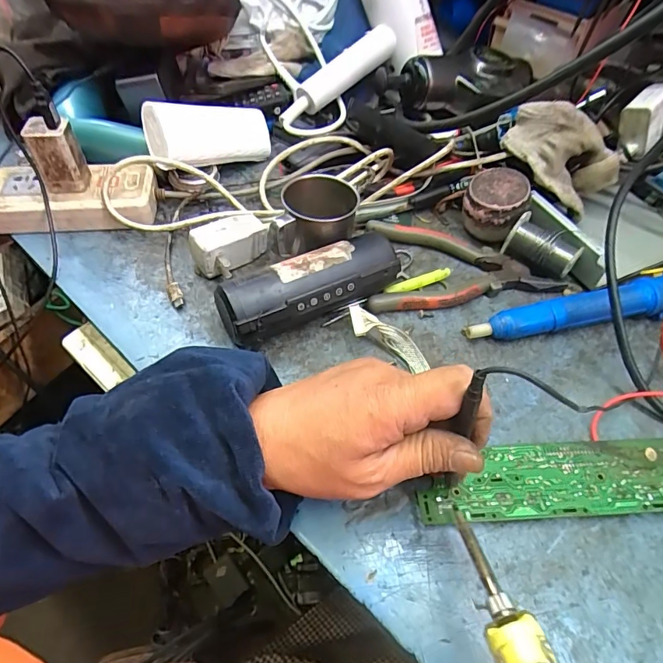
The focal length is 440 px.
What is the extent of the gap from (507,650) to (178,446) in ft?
0.605

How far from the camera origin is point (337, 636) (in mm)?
534

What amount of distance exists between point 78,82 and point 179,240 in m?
0.234

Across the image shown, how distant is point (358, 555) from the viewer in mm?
271

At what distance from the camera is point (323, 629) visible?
539mm

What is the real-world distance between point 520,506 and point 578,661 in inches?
3.20

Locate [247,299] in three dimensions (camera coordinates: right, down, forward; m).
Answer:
(-0.063, -0.024, 0.332)

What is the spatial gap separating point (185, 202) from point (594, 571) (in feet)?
1.519

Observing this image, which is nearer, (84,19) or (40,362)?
(84,19)

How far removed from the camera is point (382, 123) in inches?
18.05

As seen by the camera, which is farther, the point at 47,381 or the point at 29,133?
the point at 47,381

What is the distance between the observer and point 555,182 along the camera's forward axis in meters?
0.445

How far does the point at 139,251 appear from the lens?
0.425 metres

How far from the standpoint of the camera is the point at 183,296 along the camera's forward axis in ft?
1.270

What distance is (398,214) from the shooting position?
1.586 feet

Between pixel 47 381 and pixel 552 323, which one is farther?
pixel 47 381

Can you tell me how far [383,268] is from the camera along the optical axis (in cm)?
36.8

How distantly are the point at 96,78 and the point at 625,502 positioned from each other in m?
0.629

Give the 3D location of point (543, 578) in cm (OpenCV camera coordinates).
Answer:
(12.9, 15.0, 26.8)

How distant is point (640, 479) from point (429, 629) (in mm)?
175

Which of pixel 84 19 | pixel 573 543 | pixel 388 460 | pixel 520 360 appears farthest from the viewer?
pixel 84 19

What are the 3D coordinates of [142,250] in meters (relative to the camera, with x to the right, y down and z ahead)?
(-0.183, -0.079, 0.427)

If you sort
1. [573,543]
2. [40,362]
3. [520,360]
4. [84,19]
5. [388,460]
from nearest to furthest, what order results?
1. [388,460]
2. [573,543]
3. [520,360]
4. [84,19]
5. [40,362]
